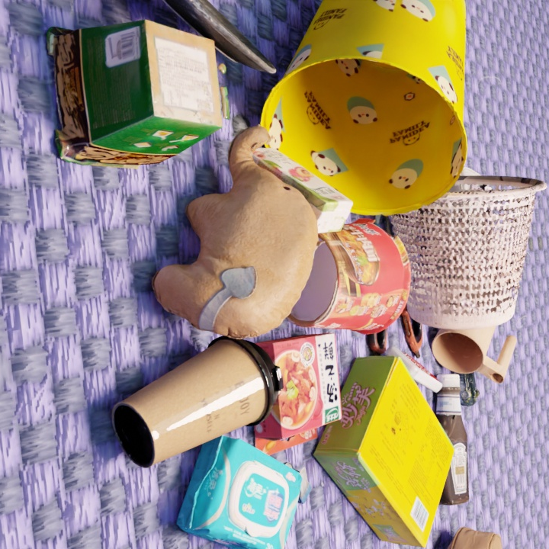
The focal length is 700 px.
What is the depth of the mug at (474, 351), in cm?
111.9
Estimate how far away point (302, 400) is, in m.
0.765
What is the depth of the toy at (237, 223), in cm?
68.7
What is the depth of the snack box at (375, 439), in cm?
91.4
